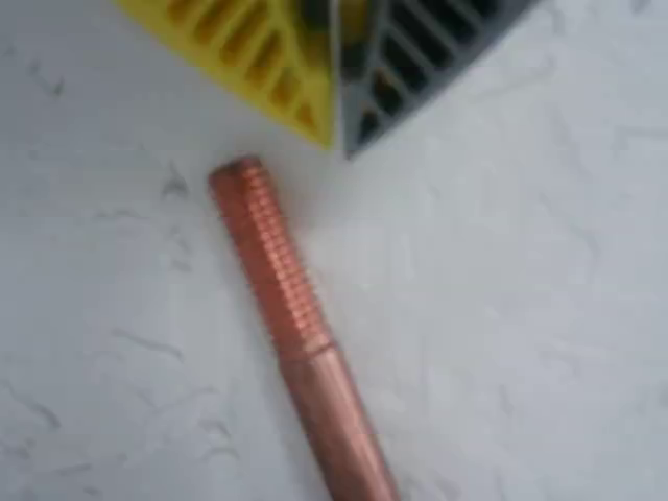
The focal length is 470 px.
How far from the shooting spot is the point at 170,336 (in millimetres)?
134

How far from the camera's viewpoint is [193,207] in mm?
138

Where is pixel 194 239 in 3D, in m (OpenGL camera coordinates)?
(-0.037, 0.001, -0.137)

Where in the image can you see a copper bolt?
[294,318]

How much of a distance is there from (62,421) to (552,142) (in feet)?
0.53

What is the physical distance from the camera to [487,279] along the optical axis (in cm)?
13.8

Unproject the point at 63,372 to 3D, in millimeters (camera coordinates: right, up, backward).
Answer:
(-73, -36, -133)

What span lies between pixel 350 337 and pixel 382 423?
2.5 centimetres

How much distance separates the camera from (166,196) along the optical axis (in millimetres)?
138

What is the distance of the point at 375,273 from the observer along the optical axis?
0.14 m

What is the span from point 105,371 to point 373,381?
0.246 ft

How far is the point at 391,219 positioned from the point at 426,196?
0.01 metres

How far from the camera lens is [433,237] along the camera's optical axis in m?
0.14

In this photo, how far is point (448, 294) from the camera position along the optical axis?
0.460 feet

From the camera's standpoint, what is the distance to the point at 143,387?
0.437 ft
